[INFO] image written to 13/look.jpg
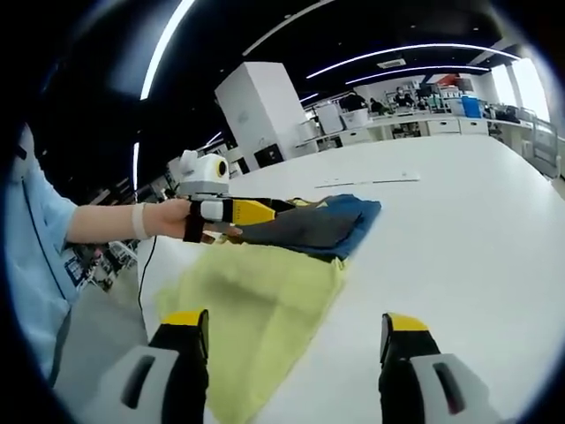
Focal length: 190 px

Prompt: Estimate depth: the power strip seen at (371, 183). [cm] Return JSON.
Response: {"estimate_cm": 41.8}

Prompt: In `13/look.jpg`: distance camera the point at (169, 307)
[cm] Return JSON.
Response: {"estimate_cm": 27.4}

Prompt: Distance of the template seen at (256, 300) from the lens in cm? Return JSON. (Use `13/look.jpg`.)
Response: {"estimate_cm": 22.8}

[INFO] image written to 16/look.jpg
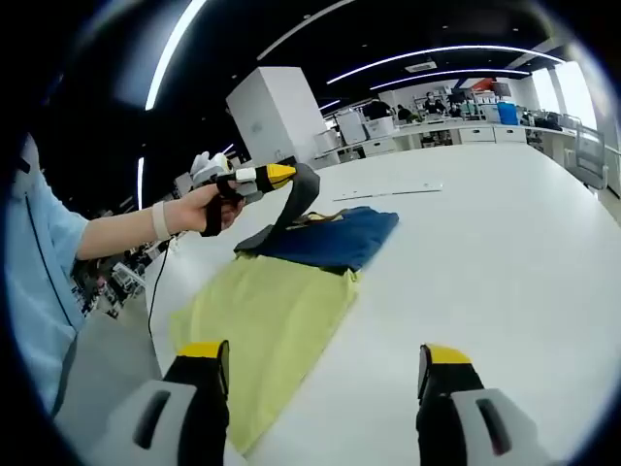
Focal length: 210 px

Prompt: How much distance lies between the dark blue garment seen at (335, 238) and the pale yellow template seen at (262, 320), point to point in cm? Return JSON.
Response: {"estimate_cm": 17.4}

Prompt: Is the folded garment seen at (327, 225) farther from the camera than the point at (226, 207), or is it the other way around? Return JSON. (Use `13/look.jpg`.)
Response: {"estimate": "folded garment seen at (327, 225)"}

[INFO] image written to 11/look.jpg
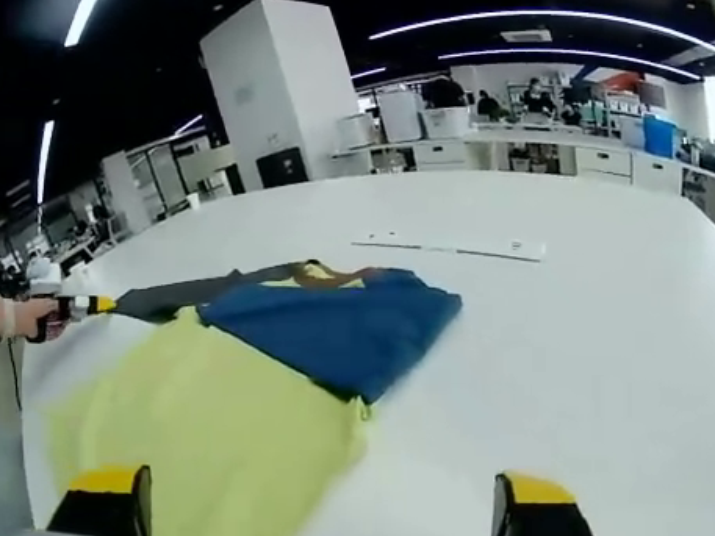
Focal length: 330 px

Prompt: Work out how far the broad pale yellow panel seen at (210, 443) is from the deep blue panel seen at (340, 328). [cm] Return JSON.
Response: {"estimate_cm": 15.0}

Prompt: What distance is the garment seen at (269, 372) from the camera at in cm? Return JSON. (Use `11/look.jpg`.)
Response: {"estimate_cm": 26.8}

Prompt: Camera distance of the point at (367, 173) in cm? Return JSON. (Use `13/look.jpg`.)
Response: {"estimate_cm": 47.9}

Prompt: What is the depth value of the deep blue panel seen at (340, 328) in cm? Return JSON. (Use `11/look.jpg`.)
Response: {"estimate_cm": 29.5}

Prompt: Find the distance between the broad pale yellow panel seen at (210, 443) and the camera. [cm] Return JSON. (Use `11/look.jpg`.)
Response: {"estimate_cm": 20.1}

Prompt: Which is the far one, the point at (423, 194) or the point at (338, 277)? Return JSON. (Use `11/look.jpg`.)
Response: {"estimate": "point at (423, 194)"}

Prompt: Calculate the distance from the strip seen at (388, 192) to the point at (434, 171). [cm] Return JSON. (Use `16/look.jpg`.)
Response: {"estimate_cm": 18.1}

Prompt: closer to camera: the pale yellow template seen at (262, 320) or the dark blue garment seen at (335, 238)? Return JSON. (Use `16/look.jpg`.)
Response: {"estimate": "pale yellow template"}

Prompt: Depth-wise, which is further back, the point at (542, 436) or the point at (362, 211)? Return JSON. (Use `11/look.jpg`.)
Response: {"estimate": "point at (362, 211)"}

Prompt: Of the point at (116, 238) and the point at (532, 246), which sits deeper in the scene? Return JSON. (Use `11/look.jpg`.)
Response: {"estimate": "point at (116, 238)"}

